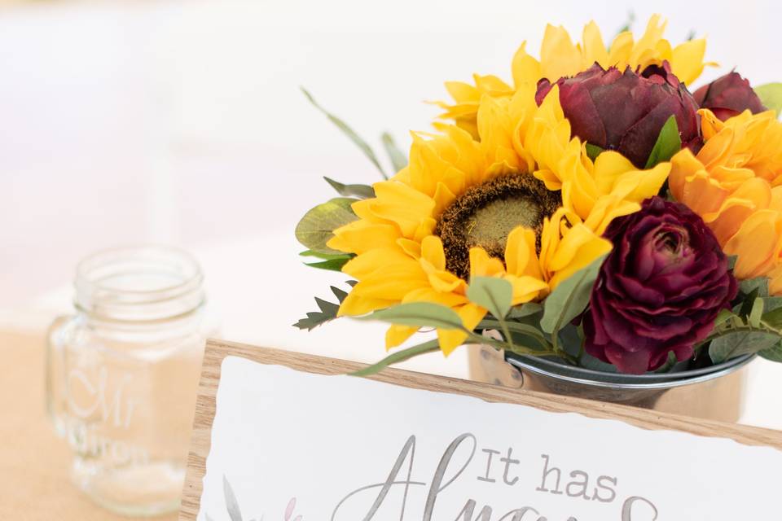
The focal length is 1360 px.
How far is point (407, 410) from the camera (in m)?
0.568
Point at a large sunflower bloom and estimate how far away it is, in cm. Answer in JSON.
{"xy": [487, 213], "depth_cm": 54.5}
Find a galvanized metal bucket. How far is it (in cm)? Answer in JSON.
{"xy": [619, 387], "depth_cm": 54.3}
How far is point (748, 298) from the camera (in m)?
0.536
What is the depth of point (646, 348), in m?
0.504
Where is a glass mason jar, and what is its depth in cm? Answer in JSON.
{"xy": [129, 376], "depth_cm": 73.3}
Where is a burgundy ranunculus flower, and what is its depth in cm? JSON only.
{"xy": [657, 288], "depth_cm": 49.8}
